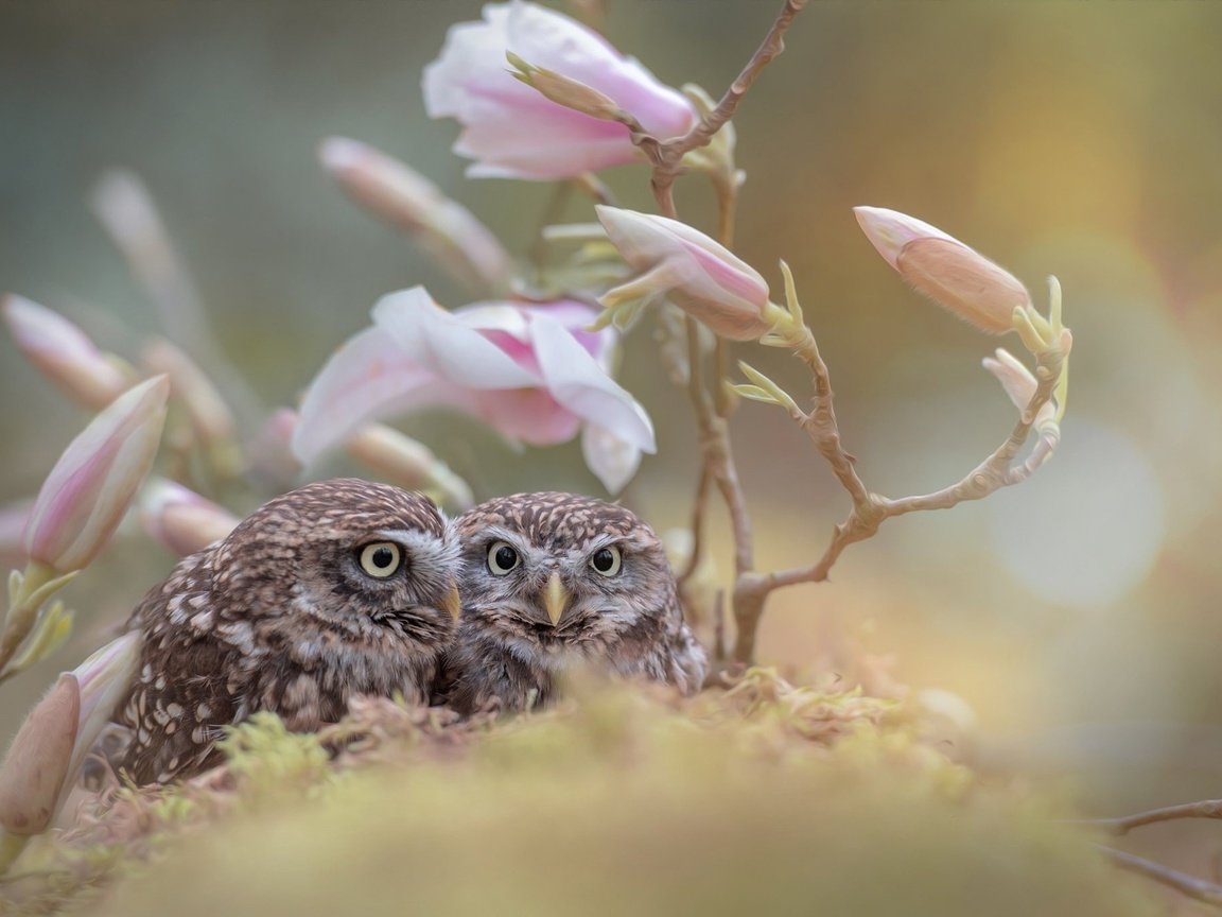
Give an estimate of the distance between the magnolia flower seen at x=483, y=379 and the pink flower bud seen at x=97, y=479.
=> 15.5 cm.
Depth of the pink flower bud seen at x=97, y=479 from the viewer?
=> 69.9 cm.
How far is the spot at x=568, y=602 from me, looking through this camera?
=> 80.6 cm.
